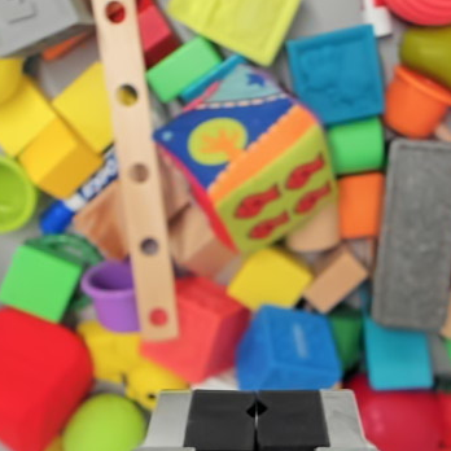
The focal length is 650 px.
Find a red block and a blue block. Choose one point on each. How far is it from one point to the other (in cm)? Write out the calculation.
Red block: at (22, 375), depth ≈ 45.7 cm
Blue block: at (333, 66), depth ≈ 41.5 cm
Offset across the image ≈ 29.4 cm
Depth offset = 45.7 - 41.5 = 4.2 cm
Distance = √(offset across the image² + depth offset²) = √(29.4² + 4.2²) = 29.7 cm
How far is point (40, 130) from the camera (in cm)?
45.1
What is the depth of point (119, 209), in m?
0.469
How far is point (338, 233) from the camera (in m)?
0.472
